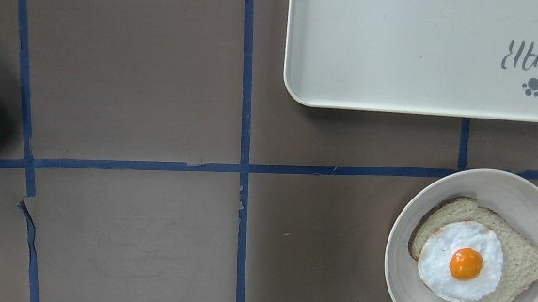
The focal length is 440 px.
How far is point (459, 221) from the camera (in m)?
0.47
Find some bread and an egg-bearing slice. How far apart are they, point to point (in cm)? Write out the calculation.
Bread: at (520, 272), depth ≈ 47.7 cm
Egg-bearing slice: at (461, 258), depth ≈ 46.5 cm
Offset across the image ≈ 7.4 cm
Depth offset = 47.7 - 46.5 = 1.2 cm
Straight-line distance = √(offset across the image² + depth offset²) = √(7.4² + 1.2²) = 7.5 cm
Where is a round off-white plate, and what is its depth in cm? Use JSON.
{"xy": [503, 192], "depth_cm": 47.4}
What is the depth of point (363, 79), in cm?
46.7
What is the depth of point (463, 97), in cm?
46.9
